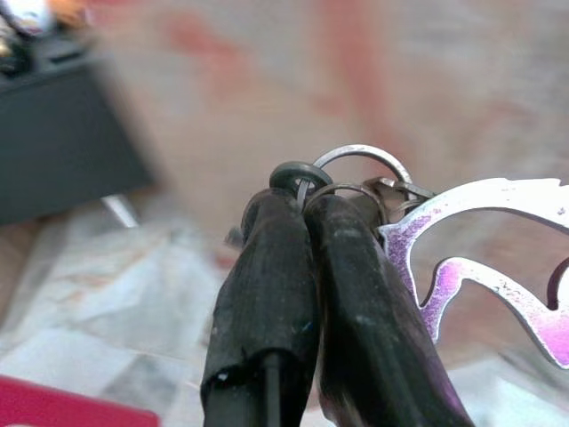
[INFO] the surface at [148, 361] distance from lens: 88.0 centimeters
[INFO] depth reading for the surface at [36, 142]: 84.3 centimeters
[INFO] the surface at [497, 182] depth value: 8.4 centimeters
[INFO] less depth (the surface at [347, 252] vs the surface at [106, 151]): the surface at [347, 252]
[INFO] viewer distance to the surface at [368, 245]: 6.5 centimeters
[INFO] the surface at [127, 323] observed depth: 96.4 centimeters
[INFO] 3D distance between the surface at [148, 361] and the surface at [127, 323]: 14.0 centimeters
